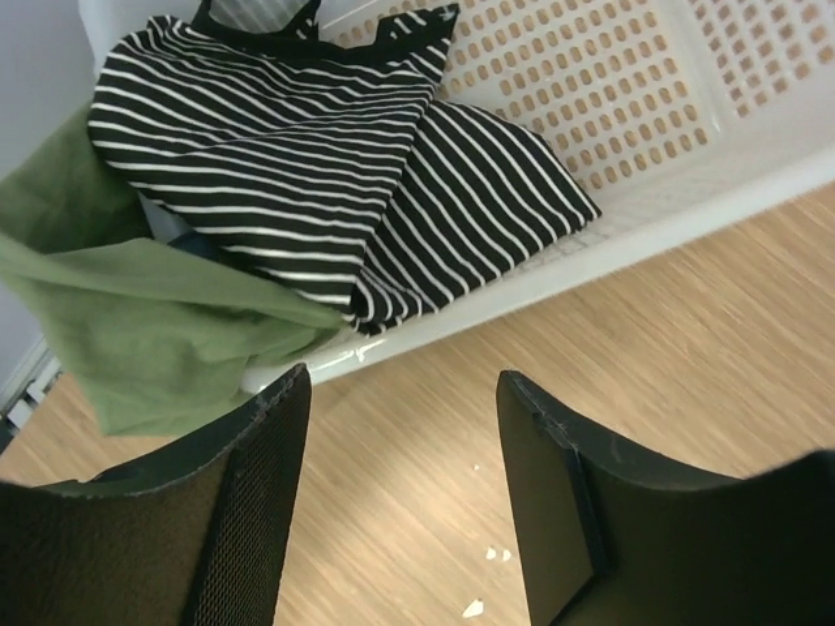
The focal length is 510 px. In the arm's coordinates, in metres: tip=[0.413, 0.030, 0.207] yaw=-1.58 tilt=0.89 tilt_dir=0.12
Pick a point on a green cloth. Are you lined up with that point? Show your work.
Green cloth: pixel (158, 326)
Spot straight below the gripper: (458, 342)
Gap right in the picture ~ -0.111 m
Gap up in the picture ~ 0.014 m
Picture right, in the arm's axes = (cos(yaw), sin(yaw)) = (cos(-1.58), sin(-1.58)) = (-0.009, -1.000)
Picture up, in the arm's axes = (-sin(yaw), cos(yaw)) = (1.000, -0.009)
Move = gap right * picture right + gap up * picture up = -0.111 * (-0.009, -1.000) + 0.014 * (1.000, -0.009) = (0.015, 0.111) m
Target = tip + move = (0.413, 0.030) + (0.015, 0.111) = (0.428, 0.141) m
Length of the move = sqrt(0.015**2 + 0.111**2) = 0.112 m
Lined up (within 0.02 m)? 0.112 >= 0.02, so no
